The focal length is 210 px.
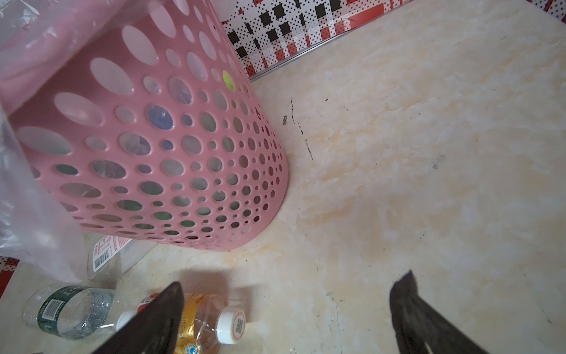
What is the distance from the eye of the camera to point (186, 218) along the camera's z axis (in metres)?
0.190

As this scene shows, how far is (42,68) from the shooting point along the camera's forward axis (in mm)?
76

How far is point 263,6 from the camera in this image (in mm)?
415

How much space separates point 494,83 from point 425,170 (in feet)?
0.485

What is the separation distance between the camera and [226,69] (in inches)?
6.64

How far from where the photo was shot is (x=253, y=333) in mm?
248

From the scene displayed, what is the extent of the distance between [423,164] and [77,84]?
1.040ft

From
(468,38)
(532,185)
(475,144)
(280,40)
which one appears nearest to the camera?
(532,185)

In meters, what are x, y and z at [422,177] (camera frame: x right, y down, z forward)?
(0.170, 0.001, 0.258)

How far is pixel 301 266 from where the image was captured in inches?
10.32

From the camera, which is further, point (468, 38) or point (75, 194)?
point (468, 38)

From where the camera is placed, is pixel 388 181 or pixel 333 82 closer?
pixel 388 181

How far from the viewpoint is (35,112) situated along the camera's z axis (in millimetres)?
88

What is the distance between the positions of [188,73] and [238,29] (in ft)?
1.254

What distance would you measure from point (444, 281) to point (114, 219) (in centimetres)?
29.3

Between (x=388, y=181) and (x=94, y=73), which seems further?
(x=388, y=181)

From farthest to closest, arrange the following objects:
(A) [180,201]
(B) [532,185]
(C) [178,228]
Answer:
1. (B) [532,185]
2. (C) [178,228]
3. (A) [180,201]

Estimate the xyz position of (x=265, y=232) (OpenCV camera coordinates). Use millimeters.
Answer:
(-25, 73, 301)

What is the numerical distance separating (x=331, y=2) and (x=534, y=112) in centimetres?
36.4

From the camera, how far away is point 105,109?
0.106 m

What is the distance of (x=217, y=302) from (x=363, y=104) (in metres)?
0.330

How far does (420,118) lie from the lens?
292 millimetres

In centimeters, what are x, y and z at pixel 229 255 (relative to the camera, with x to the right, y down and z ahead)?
(-7.7, 10.5, 30.5)
